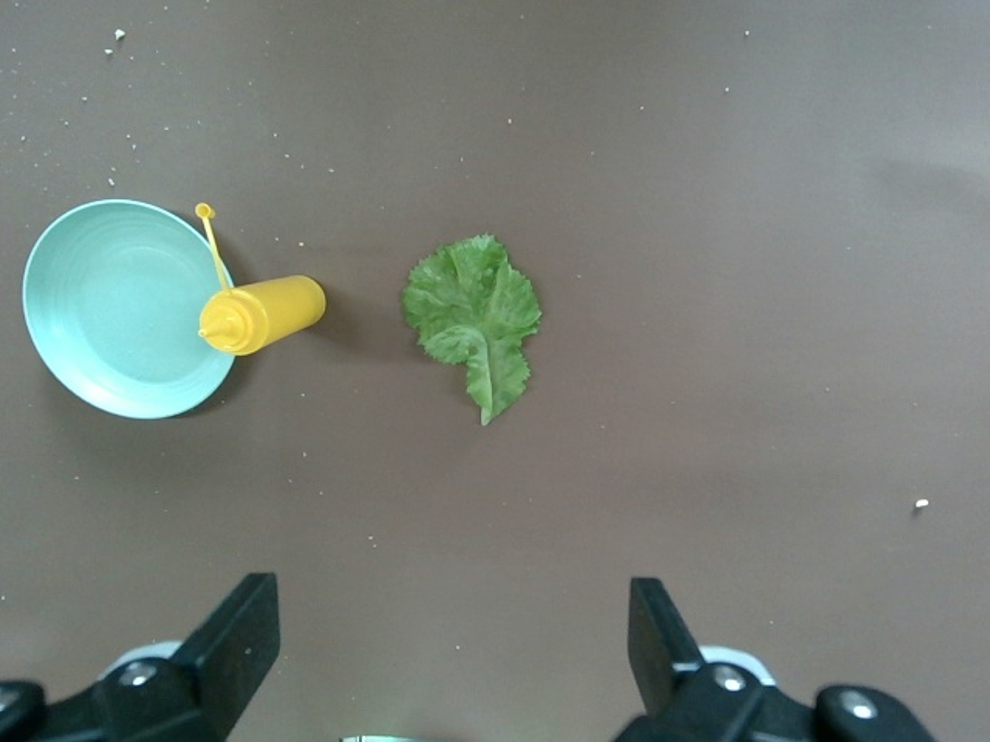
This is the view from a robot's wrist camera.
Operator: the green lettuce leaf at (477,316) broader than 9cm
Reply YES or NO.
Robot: YES
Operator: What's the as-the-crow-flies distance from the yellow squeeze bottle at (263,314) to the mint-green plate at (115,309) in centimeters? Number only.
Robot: 24
